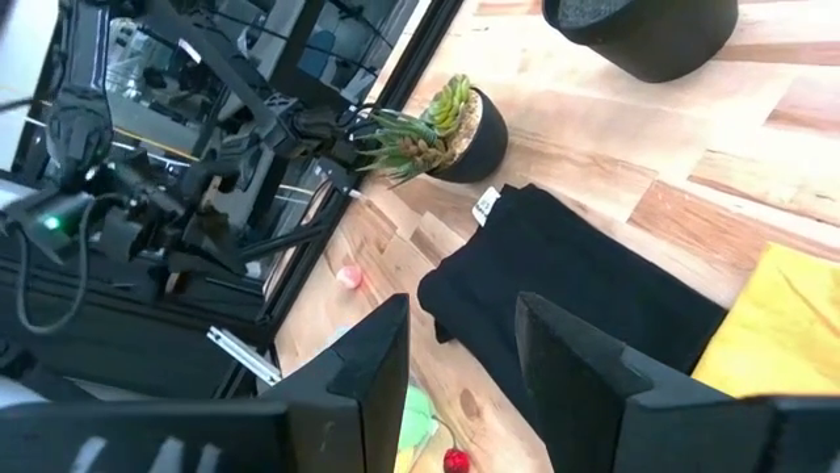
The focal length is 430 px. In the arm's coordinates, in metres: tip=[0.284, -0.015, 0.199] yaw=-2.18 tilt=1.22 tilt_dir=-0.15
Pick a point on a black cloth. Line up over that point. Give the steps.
Black cloth: pixel (538, 251)
Going straight down, the gripper lands at: (763, 430)
Offset right in the picture ≈ -0.099 m
Offset up in the picture ≈ 0.155 m
Picture right, in the arm's axes = (cos(yaw), sin(yaw)) = (cos(-2.18), sin(-2.18)) = (-0.572, -0.820)
Picture up, in the arm's axes = (-sin(yaw), cos(yaw)) = (0.820, -0.572)
Move = offset right * picture right + offset up * picture up = -0.099 * (-0.572, -0.820) + 0.155 * (0.820, -0.572) = (0.184, -0.007) m
Target = tip + move = (0.284, -0.015) + (0.184, -0.007) = (0.468, -0.022) m
Distance to move = sqrt(0.184^2 + (-0.007)^2) = 0.184 m
Lined up before the move (within 0.02 m)? 0.184 >= 0.02, so no
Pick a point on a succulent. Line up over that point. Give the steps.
Succulent: pixel (441, 116)
Going straight down, the gripper lands at: (763, 430)
Offset right in the picture ≈ -0.134 m
Offset up in the picture ≈ 0.308 m
Picture right, in the arm's axes = (cos(yaw), sin(yaw)) = (cos(-2.18), sin(-2.18)) = (-0.572, -0.820)
Picture up, in the arm's axes = (-sin(yaw), cos(yaw)) = (0.820, -0.572)
Move = offset right * picture right + offset up * picture up = -0.134 * (-0.572, -0.820) + 0.308 * (0.820, -0.572) = (0.329, -0.066) m
Target = tip + move = (0.284, -0.015) + (0.329, -0.066) = (0.613, -0.081) m
Distance to move = sqrt(0.329^2 + (-0.066)^2) = 0.336 m
Lined up before the move (within 0.02 m)? 0.336 >= 0.02, so no
